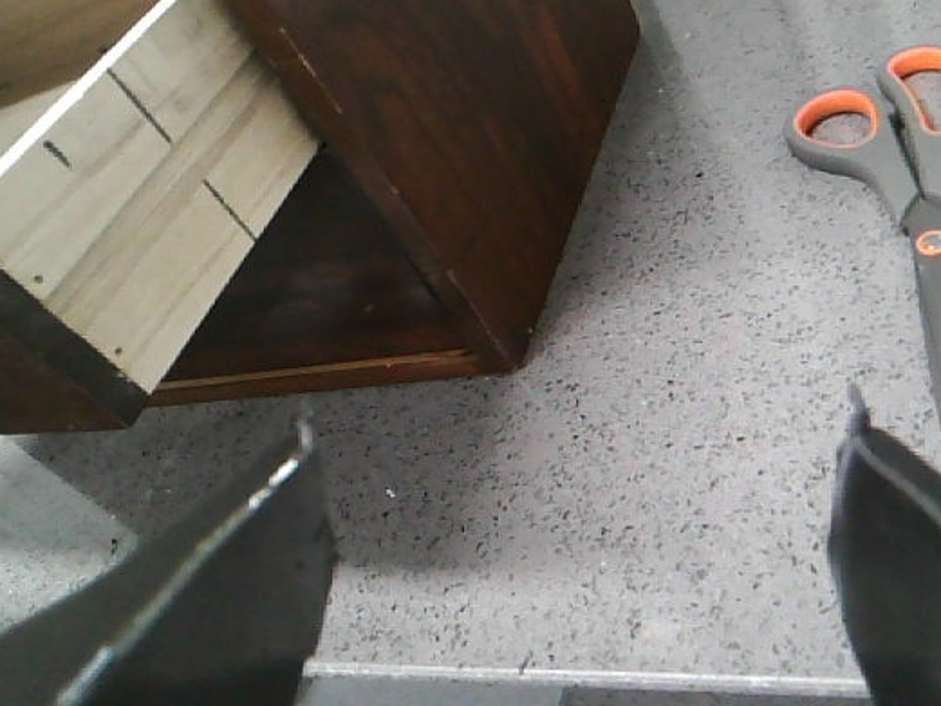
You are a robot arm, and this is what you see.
side shift to align with the scissors located at column 923, row 183 - right: 12.5 centimetres
the scissors located at column 923, row 183 depth along approach from the fingertips - 20.6 centimetres
